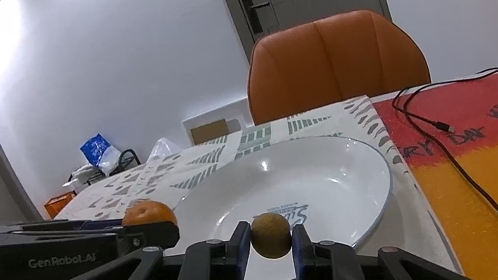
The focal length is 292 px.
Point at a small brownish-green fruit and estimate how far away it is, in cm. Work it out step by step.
Pixel: (270, 235)
Edges: (269, 212), (272, 259)
Size in the image = √((272 − 269)² + (259 − 212)²) = 47 px
Real size ≈ 2.2 cm
Distance = focal length × real size ÷ size in the image = 292 × 2.2 ÷ 47 = 13.7 cm
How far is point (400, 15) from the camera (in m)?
1.312
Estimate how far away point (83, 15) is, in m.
1.475
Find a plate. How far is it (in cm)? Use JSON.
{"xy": [343, 167], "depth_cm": 27.0}
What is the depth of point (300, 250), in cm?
10.2
